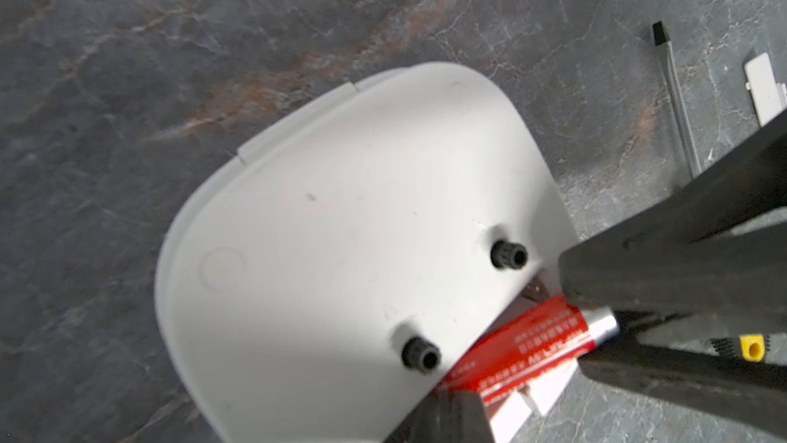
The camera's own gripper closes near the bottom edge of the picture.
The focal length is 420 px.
Q: Break down the path from the hand to the white alarm at pixel column 332, row 242 into its three gripper-frame parts. Answer in a sentence.
A: The end effector reaches the white alarm at pixel column 332, row 242 with its fingertips after moving 0.025 m to the left, 0.034 m up and 0.016 m forward.
